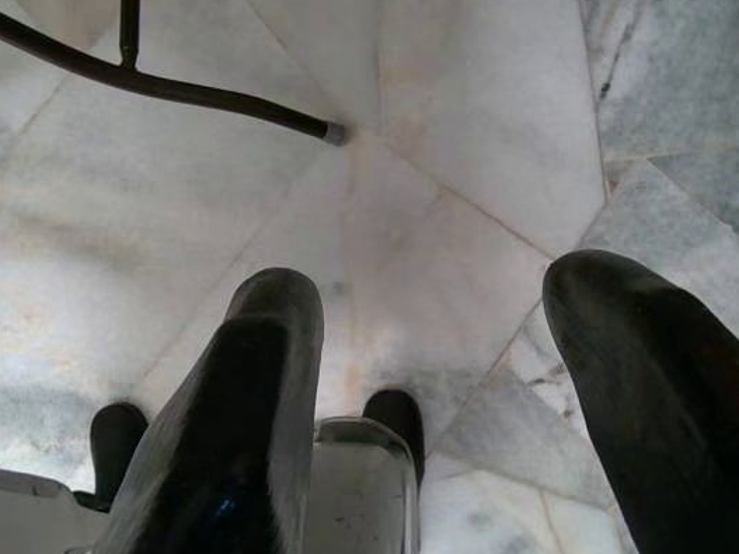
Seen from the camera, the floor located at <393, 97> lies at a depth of 690 mm.
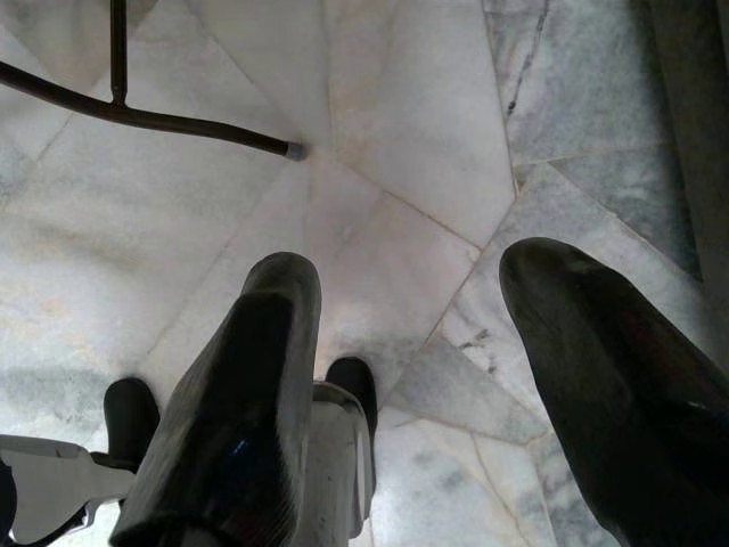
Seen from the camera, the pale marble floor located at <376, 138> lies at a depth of 684 mm.
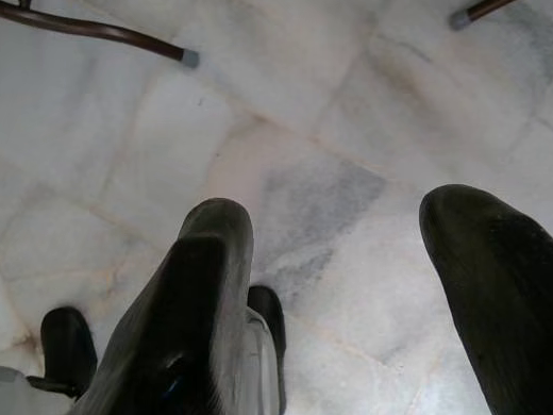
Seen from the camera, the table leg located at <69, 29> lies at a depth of 582 mm.
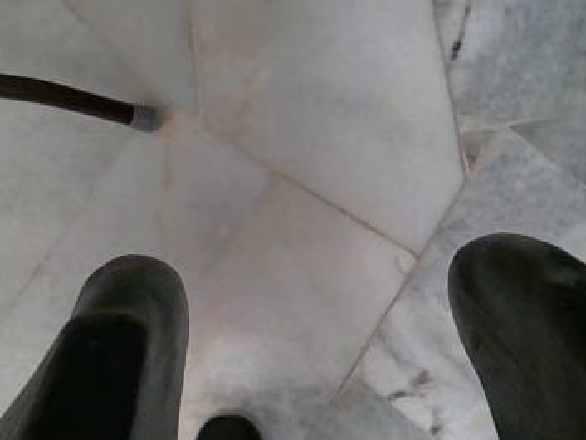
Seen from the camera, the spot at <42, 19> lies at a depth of 714 mm.
